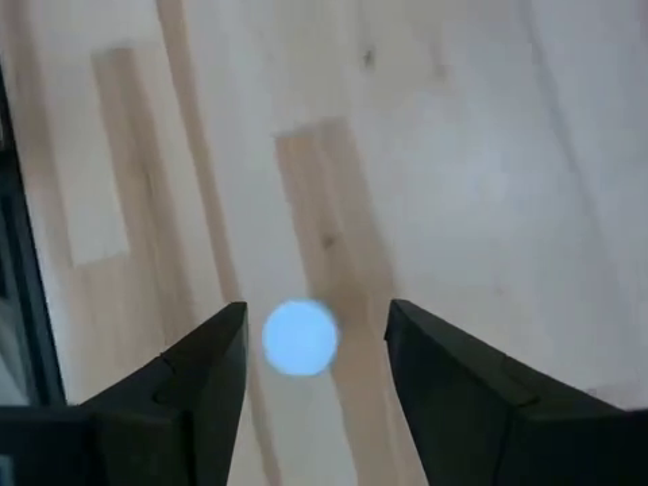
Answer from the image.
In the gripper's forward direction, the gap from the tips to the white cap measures 3.8 centimetres.
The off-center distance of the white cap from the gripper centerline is 0.3 centimetres left.
